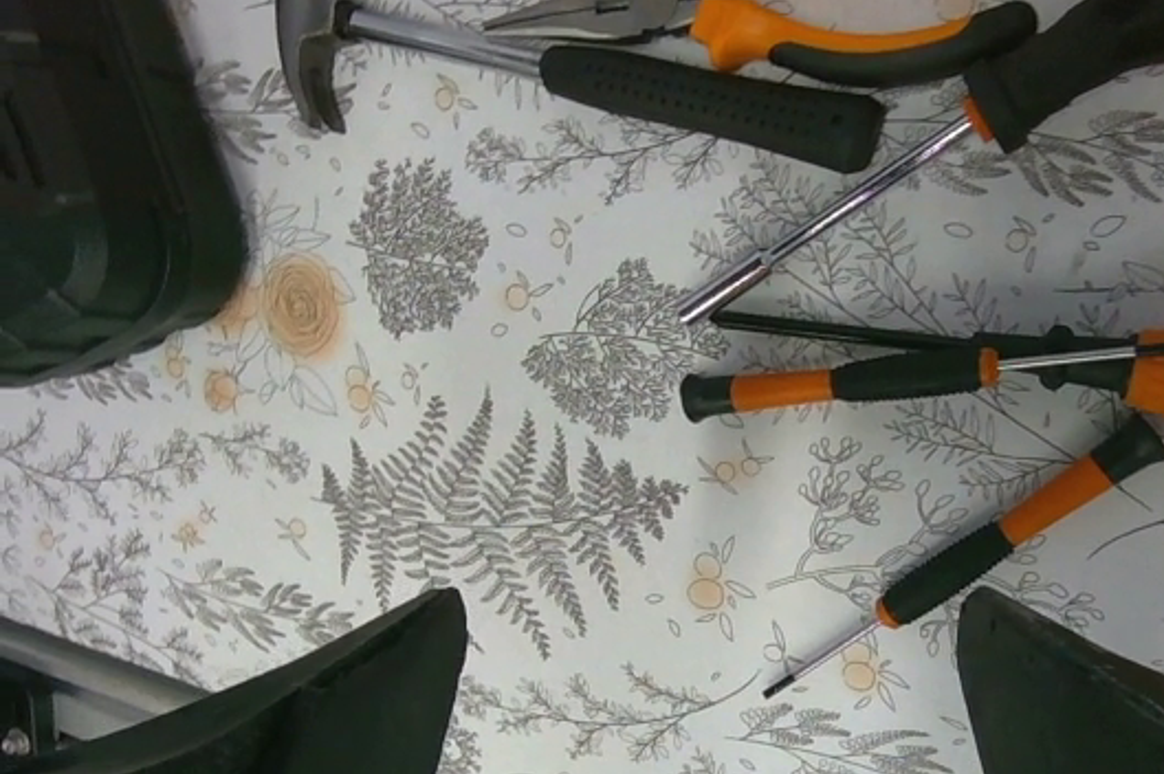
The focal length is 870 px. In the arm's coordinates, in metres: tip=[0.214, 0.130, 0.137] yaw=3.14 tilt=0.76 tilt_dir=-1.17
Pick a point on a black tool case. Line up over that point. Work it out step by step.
Black tool case: at (119, 214)
Spot straight below the gripper: (859, 478)
Offset right in the image ≈ -0.237 m
Offset up in the image ≈ 0.086 m
Image right, in the arm's axes = (cos(yaw), sin(yaw)) = (cos(3.14), sin(3.14)) = (-1.000, 0.002)
Image up, in the arm's axes = (-sin(yaw), cos(yaw)) = (-0.002, -1.000)
Move = offset right × image right + offset up × image up = -0.237 × (-1.000, 0.002) + 0.086 × (-0.002, -1.000) = (0.237, -0.086) m
Goal = tip + move = (0.214, 0.130) + (0.237, -0.086) = (0.451, 0.044) m
Length of the move = √(0.237² + (-0.086)²) = 0.252 m
Lined up already (within 0.02 m)? 0.252 ≥ 0.02, so no
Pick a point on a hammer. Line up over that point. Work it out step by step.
Hammer: at (819, 126)
Spot straight below the gripper: (859, 478)
Offset right in the image ≈ -0.011 m
Offset up in the image ≈ 0.102 m
Image right, in the arm's axes = (cos(yaw), sin(yaw)) = (cos(3.14), sin(3.14)) = (-1.000, 0.002)
Image up, in the arm's axes = (-sin(yaw), cos(yaw)) = (-0.002, -1.000)
Move = offset right × image right + offset up × image up = -0.011 × (-1.000, 0.002) + 0.102 × (-0.002, -1.000) = (0.011, -0.102) m
Goal = tip + move = (0.214, 0.130) + (0.011, -0.102) = (0.225, 0.028) m
Length of the move = √(0.011² + (-0.102)²) = 0.103 m
Lined up already (within 0.02 m)? 0.103 ≥ 0.02, so no
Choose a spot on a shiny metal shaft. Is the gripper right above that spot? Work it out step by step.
Shiny metal shaft: at (755, 269)
Spot straight below the gripper: (859, 478)
Offset right in the image ≈ -0.031 m
Offset up in the image ≈ 0.064 m
Image right, in the arm's axes = (cos(yaw), sin(yaw)) = (cos(3.14), sin(3.14)) = (-1.000, 0.002)
Image up, in the arm's axes = (-sin(yaw), cos(yaw)) = (-0.002, -1.000)
Move = offset right × image right + offset up × image up = -0.031 × (-1.000, 0.002) + 0.064 × (-0.002, -1.000) = (0.031, -0.064) m
Goal = tip + move = (0.214, 0.130) + (0.031, -0.064) = (0.245, 0.066) m
Length of the move = √(0.031² + (-0.064)²) = 0.071 m
Lined up (within 0.02 m)? 0.071 ≥ 0.02, so no
